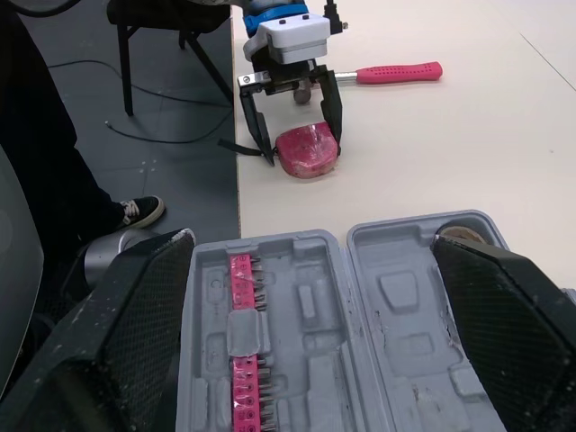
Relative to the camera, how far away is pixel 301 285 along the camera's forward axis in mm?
266

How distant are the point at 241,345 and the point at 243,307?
0.087 feet

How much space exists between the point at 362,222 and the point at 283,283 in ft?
0.293

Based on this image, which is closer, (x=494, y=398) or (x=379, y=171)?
(x=494, y=398)

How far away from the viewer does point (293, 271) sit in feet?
0.899

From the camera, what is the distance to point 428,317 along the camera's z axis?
24.8cm

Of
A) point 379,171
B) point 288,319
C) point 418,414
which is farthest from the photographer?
point 379,171

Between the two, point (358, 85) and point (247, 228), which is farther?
point (358, 85)

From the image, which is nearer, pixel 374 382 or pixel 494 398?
pixel 494 398

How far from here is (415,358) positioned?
23.2 centimetres

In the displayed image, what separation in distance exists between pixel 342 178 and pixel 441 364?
17.9 cm

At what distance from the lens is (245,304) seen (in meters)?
0.250

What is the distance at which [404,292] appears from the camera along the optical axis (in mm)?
259

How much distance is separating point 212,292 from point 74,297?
14.0 cm

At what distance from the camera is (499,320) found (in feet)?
0.227

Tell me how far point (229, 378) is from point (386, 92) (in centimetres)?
34.6

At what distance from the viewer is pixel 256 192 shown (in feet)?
1.095

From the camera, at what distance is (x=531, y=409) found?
0.204 feet

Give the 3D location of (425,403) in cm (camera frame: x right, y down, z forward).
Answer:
(8.5, 11.3, 21.6)

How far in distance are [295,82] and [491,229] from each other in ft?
0.728

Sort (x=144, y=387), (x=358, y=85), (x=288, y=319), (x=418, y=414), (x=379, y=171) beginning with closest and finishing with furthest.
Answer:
1. (x=144, y=387)
2. (x=418, y=414)
3. (x=288, y=319)
4. (x=379, y=171)
5. (x=358, y=85)

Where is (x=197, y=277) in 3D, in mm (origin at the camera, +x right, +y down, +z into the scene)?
(-70, 43, 270)

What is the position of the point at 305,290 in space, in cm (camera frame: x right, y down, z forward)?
(1.3, 5.1, 26.2)
